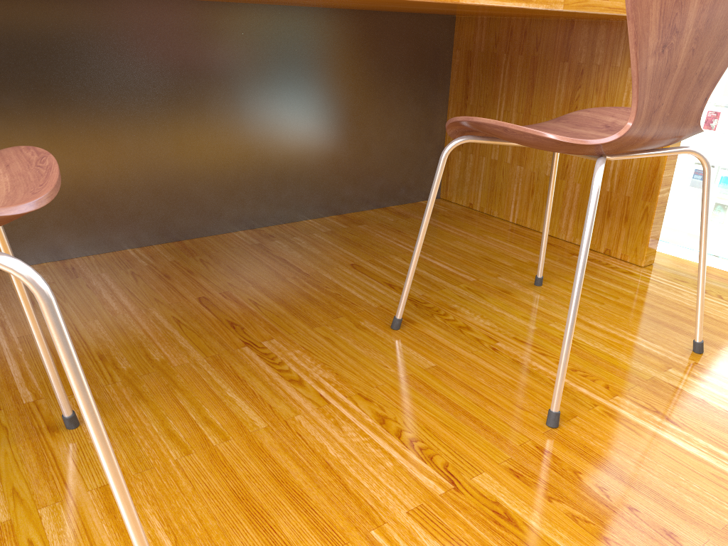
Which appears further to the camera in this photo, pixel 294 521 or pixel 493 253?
pixel 493 253

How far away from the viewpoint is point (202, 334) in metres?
1.12

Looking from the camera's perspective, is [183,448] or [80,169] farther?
[80,169]

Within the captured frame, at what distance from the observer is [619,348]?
113cm

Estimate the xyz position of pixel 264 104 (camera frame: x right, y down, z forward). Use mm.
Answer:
(-252, -425, 1592)

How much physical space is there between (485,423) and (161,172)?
990 mm

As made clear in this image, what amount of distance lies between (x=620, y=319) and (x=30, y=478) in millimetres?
1044

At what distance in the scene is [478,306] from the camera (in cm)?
128

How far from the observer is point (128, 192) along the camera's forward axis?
1.46 m

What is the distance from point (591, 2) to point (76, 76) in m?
1.03

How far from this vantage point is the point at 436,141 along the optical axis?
198 cm

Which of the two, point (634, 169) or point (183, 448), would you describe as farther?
point (634, 169)

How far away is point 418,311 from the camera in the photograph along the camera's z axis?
1.25 meters

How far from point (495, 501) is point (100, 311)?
81 centimetres

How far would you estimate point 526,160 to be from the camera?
175 cm

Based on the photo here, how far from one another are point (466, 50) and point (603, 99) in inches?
19.2

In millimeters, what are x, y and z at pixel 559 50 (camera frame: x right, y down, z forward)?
(498, -565, 1604)

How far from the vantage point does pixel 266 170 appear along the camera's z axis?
5.43ft

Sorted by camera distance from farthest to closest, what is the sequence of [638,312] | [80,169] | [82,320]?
[80,169], [638,312], [82,320]

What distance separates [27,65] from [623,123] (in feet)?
3.78

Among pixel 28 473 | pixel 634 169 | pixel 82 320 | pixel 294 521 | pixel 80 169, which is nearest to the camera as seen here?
pixel 294 521

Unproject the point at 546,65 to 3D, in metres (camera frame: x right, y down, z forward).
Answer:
(0.48, -0.54, 1.65)

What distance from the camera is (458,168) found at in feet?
6.48
